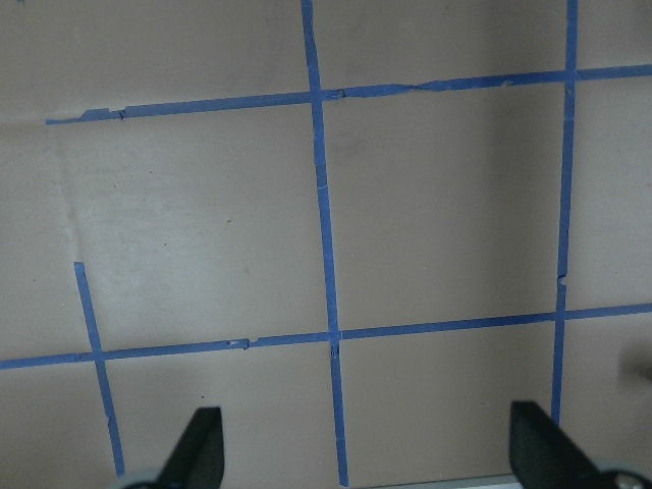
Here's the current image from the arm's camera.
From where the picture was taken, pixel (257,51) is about 43 centimeters away.
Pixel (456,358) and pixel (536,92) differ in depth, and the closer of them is pixel (536,92).
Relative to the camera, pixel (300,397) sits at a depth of 52 centimeters.
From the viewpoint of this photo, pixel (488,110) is 45 centimeters away.
